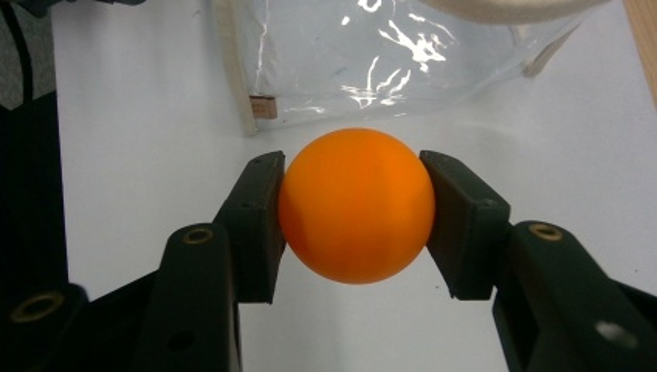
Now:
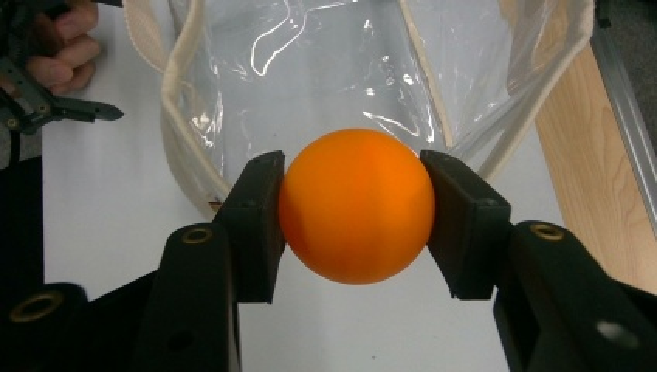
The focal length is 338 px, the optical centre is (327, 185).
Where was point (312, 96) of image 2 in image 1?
out of view
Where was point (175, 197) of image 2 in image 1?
[206, 110]
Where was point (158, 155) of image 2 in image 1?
[185, 64]
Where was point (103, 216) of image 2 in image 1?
[125, 132]
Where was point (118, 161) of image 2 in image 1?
[140, 72]
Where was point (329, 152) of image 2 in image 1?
moved
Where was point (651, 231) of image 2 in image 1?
out of view
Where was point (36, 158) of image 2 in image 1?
[50, 95]
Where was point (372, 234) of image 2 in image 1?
moved
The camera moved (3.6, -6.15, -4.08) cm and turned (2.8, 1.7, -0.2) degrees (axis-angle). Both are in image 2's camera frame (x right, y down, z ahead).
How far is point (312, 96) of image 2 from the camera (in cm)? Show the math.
In image 1: out of view, so can't triangulate
Depth ≈ 34.4 cm
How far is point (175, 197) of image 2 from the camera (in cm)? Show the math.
In image 1: (206, 110)
Lens distortion: small
Corrected for the turn = (206, 110) rotated by (-2.8, -1.7, 0.2) degrees = (196, 126)
Disparity in y = 126 - 197 = -71 px
Pixels from centre = 126 - 185 = -59 px
Depth = (focal length · move down - pixels from centre · move ahead) / disparity = (338 · (-6.15) - (-59) · (-4.08)) / (-71) = (-2078.7 - 240.72) / (-71) = -2319.42 / (-71) = 32.7 cm
